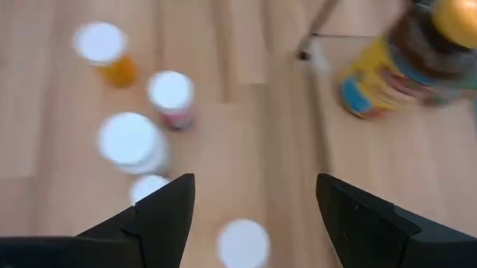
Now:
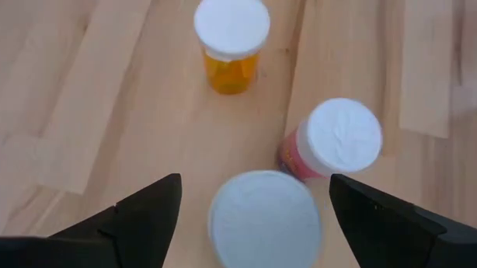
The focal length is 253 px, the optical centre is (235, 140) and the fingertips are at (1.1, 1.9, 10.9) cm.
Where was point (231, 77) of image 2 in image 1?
[120, 74]
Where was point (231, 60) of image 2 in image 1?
[112, 64]
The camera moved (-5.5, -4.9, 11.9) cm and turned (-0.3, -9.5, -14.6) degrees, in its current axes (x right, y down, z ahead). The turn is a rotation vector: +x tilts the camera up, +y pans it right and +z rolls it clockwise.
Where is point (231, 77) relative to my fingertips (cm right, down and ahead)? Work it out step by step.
Match in image 1: (120, 74)
Lens distortion: small
With the camera's turn undone = (120, 74) rotated by (0.3, 9.5, 14.6) degrees = (186, 56)
Parallax in x = 186 − 231 = -45 px
Pixels from centre = 186 − 235 = -49 px
Depth = (focal length × move right − pixels from centre × move ahead) ÷ parallax = (253 × (-5.5) − (-49) × 11.9) ÷ (-45) = (-1391.5 − (-583.1)) ÷ (-45) = -808.4 ÷ (-45) = 18.0 cm
Right of the camera = (x − centre x) × depth ÷ focal length = (231 − 235) × 18.0 ÷ 253 = -0.3 cm
Down from the camera = (y − centre y) × depth ÷ focal length = (77 − 140) × 18.0 ÷ 253 = -4.5 cm
Offset = (right, down, depth) − fingertips = (-0.3, -4.5, 18.0) − (1.1, 1.9, 10.9) = (-1.4, -6.4, 7.1) cm
Would closing now pinch that exact spot? no
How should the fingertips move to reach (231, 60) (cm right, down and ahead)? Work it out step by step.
Match in image 1: (112, 64)
Lens distortion: small
With the camera's turn undone = (112, 64) rotated by (0.3, 9.5, 14.6) degrees = (181, 45)
Parallax in x = 181 − 231 = -50 px
Pixels from centre = 181 − 235 = -54 px
Depth = (focal length × move right − pixels from centre × move ahead) ÷ parallax = (253 × (-5.5) − (-54) × 11.9) ÷ (-50) = (-1391.5 − (-642.6)) ÷ (-50) = -748.9 ÷ (-50) = 15.0 cm
Right of the camera = (x − centre x) × depth ÷ focal length = (231 − 235) × 15.0 ÷ 253 = -0.2 cm
Down from the camera = (y − centre y) × depth ÷ focal length = (60 − 140) × 15.0 ÷ 253 = -4.7 cm
Offset = (right, down, depth) − fingertips = (-0.2, -4.7, 15.0) − (1.1, 1.9, 10.9) = (-1.3, -6.6, 4.1) cm
Would closing now pinch that exact spot? no
